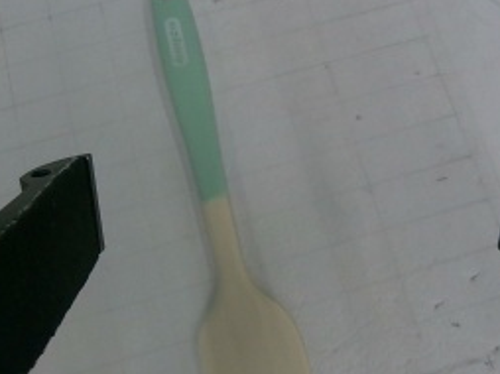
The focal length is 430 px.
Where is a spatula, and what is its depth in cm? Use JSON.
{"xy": [252, 351], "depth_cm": 17.2}
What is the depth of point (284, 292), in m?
0.18
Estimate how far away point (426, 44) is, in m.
0.20
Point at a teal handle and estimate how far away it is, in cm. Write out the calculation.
Location: (176, 32)
Endpoints: (170, 93), (207, 84)
Size in the image = √((207 - 170)² + (93 - 84)²) = 38 px
True size ≈ 1.7 cm
Depth = focal length × true size / size in the image = 430 × 1.7 / 38 = 19.2 cm
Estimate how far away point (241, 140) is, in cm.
18.9
